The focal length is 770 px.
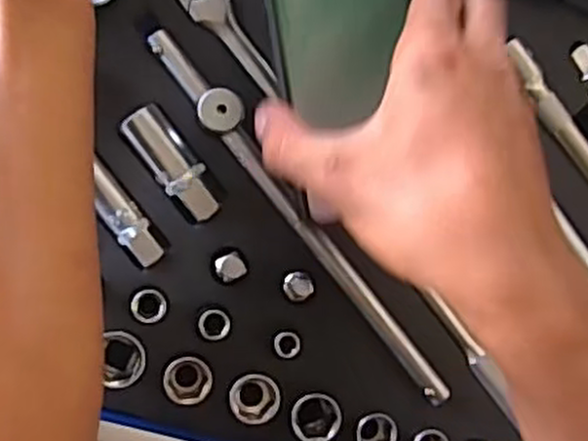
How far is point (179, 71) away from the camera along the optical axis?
0.396m

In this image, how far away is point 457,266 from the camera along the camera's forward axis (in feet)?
0.927

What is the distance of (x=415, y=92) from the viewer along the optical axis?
297 mm

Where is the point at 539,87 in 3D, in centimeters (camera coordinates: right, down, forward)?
(13.7, -7.4, 42.7)

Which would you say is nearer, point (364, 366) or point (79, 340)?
point (79, 340)

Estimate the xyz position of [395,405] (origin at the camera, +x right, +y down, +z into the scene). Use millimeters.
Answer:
(53, 97, 403)

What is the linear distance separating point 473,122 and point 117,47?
0.640 ft

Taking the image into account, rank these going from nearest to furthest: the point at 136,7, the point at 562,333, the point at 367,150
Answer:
the point at 562,333
the point at 367,150
the point at 136,7

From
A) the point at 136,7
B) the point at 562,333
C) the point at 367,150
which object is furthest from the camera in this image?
the point at 136,7

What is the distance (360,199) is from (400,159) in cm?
2.2

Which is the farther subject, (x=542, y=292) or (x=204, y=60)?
(x=204, y=60)

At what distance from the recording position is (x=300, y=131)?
32.7cm

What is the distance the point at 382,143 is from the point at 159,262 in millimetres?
146

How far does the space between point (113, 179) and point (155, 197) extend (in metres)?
0.023

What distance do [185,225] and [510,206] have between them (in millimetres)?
178

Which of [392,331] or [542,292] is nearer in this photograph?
[542,292]

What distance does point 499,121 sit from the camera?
29.4 centimetres

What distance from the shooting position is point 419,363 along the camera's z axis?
410mm

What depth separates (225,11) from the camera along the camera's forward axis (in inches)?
15.87

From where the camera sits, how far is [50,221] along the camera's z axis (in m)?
0.307

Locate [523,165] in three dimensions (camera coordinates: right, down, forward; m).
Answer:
(0.087, -0.021, 0.290)

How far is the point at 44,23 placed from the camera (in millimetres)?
317
